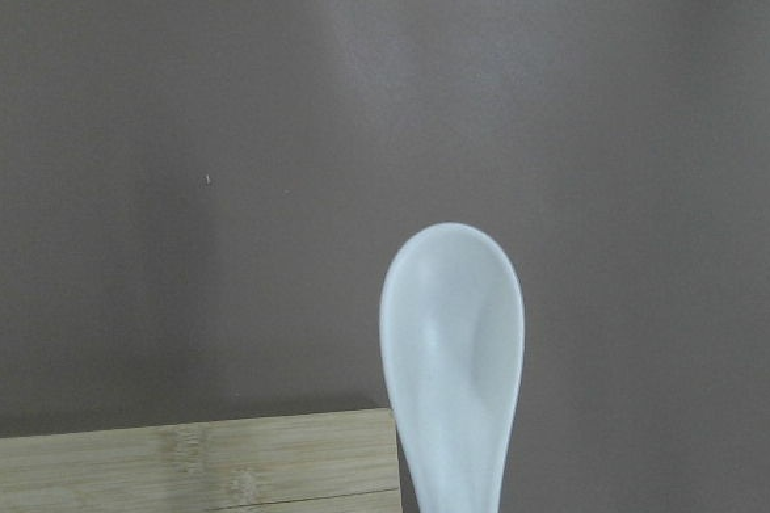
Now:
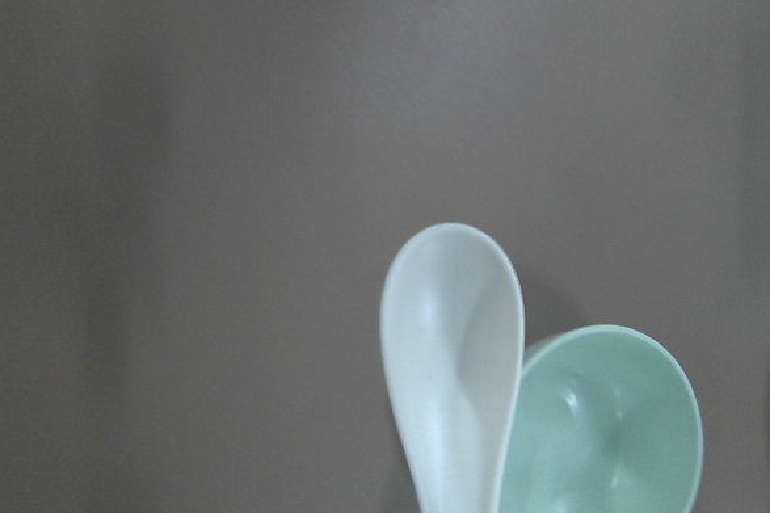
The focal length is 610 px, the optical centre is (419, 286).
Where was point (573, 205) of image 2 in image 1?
out of view
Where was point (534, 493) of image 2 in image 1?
out of view
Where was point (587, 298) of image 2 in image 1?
out of view
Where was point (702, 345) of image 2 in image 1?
out of view
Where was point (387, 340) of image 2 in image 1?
moved
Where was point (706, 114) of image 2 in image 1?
out of view
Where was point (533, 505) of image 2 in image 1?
out of view
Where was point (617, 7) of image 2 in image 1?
out of view
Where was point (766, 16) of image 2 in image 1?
out of view
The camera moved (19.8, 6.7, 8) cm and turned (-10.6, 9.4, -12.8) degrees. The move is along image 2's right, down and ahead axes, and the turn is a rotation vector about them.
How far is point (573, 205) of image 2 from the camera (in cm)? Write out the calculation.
Match in image 1: out of view, so can't triangulate
Depth ~ 34.7 cm
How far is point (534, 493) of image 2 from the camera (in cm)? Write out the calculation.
Match in image 1: out of view, so can't triangulate
Depth ~ 30.7 cm
